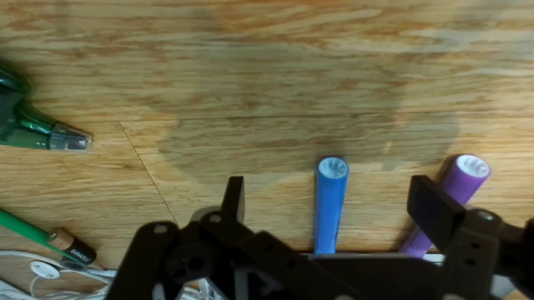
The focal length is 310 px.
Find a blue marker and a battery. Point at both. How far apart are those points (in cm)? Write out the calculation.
Blue marker: pixel (329, 204), depth ≈ 19.3 cm
Battery: pixel (75, 248), depth ≈ 27.6 cm
Offset in the image plane ≈ 22.0 cm
Depth offset = 27.6 - 19.3 = 8.3 cm
Total distance = sqrt(offset in the image plane^2 + depth offset^2) = sqrt(22.0^2 + 8.3^2) = 23.5 cm
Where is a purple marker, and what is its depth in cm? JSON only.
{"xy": [460, 183], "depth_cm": 17.2}
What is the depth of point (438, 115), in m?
0.157
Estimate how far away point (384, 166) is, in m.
0.186
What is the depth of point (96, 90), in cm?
15.8
